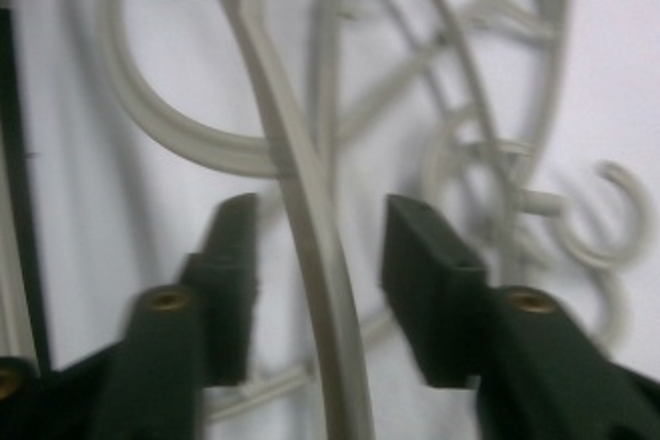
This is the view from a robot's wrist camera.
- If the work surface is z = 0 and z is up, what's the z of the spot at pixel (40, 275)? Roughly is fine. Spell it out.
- zero centimetres
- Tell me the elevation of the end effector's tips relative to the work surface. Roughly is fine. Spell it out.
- eleven centimetres
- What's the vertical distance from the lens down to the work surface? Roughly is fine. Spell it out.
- twenty-one centimetres
